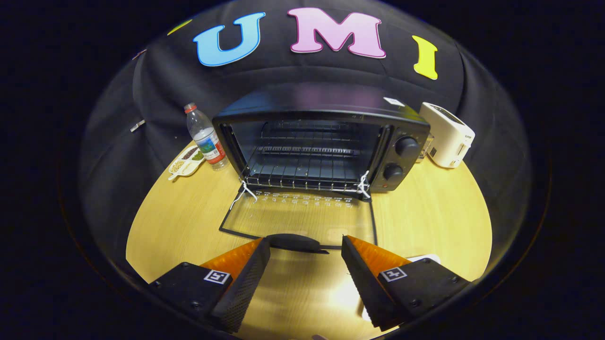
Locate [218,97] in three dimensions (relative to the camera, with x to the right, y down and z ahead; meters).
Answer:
(-0.389, -0.374, 0.508)

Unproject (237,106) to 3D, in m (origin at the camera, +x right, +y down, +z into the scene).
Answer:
(-0.105, -0.115, 0.195)

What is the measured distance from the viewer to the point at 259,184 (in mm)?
278

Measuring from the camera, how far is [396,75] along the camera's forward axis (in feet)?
1.256

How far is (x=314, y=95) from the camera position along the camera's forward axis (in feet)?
0.681

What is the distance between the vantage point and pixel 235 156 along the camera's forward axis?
0.779 feet

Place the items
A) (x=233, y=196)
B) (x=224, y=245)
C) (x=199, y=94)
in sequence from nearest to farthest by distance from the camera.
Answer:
(x=224, y=245) < (x=233, y=196) < (x=199, y=94)

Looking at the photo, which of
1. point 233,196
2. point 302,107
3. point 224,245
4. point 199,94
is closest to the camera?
point 302,107

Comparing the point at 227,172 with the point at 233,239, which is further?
the point at 227,172

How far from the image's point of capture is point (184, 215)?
10.21 inches

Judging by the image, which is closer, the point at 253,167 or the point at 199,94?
the point at 253,167

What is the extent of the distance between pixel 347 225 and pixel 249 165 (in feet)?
0.732

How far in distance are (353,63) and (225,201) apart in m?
0.627

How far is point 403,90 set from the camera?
1.407ft

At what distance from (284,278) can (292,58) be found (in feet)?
2.279

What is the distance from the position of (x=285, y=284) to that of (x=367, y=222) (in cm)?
19.2

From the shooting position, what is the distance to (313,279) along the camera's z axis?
0.182 metres

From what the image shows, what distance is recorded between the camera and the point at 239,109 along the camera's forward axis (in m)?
0.182

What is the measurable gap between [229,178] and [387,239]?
1.239 feet

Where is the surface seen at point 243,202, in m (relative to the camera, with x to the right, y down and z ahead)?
(-0.130, 0.072, 0.289)

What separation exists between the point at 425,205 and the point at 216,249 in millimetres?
449

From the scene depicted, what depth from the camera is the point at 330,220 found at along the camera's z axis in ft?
0.843

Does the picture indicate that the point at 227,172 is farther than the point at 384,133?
Yes
